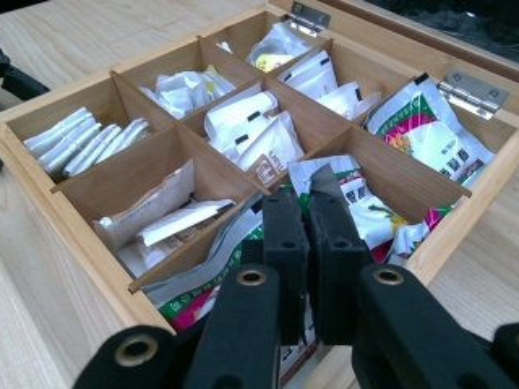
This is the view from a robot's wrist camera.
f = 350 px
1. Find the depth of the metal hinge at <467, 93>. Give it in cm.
The metal hinge at <467, 93> sits about 22.0 cm away.
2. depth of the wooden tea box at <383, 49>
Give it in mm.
Roughly 247 mm.
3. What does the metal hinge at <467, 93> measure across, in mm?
Maybe 18 mm.
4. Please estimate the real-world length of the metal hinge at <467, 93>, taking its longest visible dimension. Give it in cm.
My estimate is 3.6 cm.
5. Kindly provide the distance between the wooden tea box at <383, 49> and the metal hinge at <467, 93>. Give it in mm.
approx 65 mm
